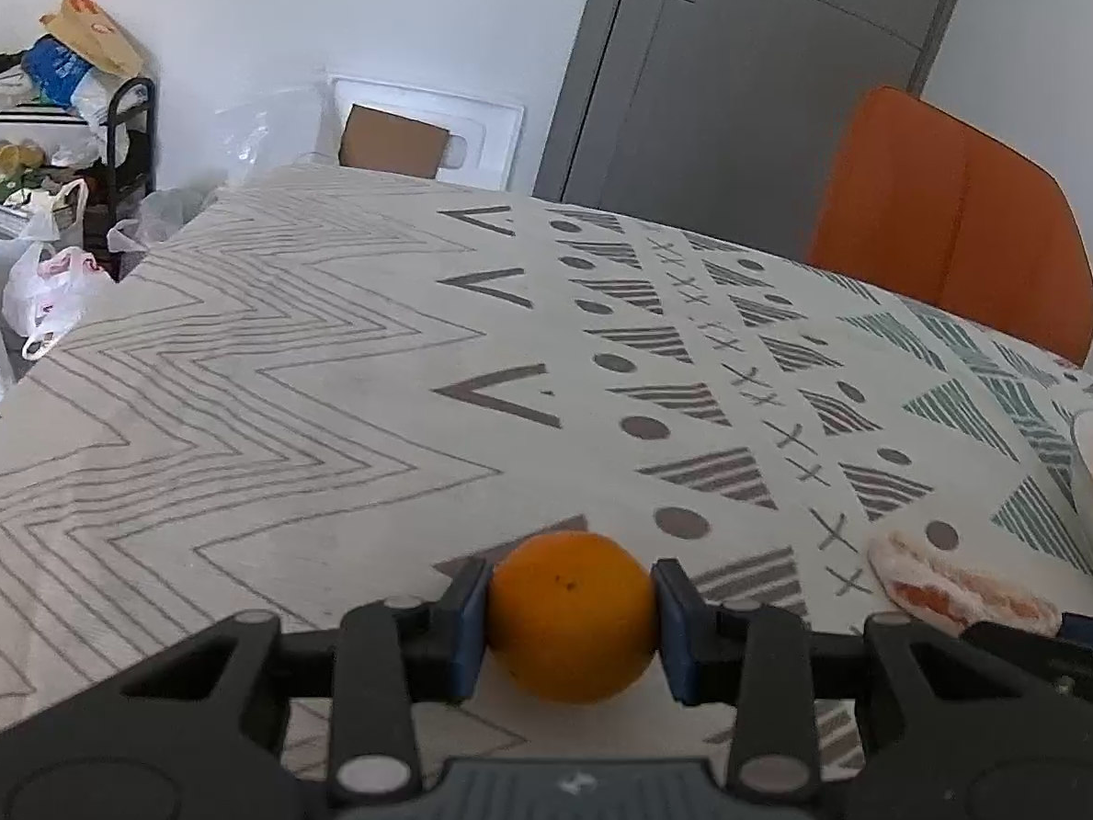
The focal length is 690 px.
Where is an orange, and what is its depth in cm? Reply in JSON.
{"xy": [574, 618], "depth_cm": 12.4}
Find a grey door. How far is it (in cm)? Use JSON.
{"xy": [777, 2], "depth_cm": 133.5}
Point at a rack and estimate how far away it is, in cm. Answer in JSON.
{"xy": [113, 143], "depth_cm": 118.6}
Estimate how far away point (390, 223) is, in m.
0.338
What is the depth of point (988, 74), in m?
1.222
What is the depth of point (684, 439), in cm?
24.5
